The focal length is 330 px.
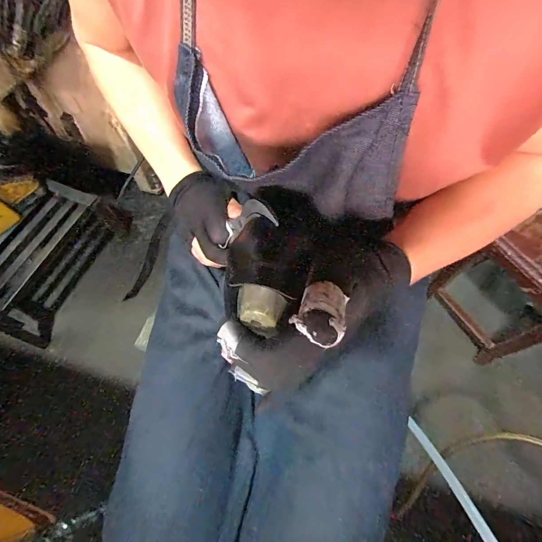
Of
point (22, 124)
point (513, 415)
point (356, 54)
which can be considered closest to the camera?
point (356, 54)

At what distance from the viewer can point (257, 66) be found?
0.21m

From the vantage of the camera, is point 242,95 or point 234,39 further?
point 242,95

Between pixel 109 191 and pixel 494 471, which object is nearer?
pixel 494 471

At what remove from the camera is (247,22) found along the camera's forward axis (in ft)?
0.63

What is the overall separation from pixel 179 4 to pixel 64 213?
963 millimetres

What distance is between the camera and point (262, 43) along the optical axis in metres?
0.20

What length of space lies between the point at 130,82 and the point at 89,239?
0.96 m

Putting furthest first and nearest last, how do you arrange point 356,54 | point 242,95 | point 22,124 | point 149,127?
point 22,124 > point 149,127 > point 242,95 > point 356,54

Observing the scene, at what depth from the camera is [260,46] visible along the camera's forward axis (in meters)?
0.20

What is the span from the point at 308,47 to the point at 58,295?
1.18 m

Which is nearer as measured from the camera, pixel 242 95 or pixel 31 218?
pixel 242 95

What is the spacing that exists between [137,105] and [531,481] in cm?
124.3

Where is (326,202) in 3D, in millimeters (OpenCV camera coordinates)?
(44, -57, 270)

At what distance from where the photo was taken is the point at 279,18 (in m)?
0.19

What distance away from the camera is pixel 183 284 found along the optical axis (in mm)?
417

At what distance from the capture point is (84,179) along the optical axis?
108.4 centimetres

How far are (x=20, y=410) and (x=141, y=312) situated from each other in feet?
1.51

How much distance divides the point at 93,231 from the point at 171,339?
984mm

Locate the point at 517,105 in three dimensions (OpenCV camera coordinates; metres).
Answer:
(0.159, -0.109, 0.222)

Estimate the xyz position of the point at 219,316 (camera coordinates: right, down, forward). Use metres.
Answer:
(-0.063, 0.051, 0.386)

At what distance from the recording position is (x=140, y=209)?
122.0cm

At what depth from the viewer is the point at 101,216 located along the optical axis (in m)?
1.14
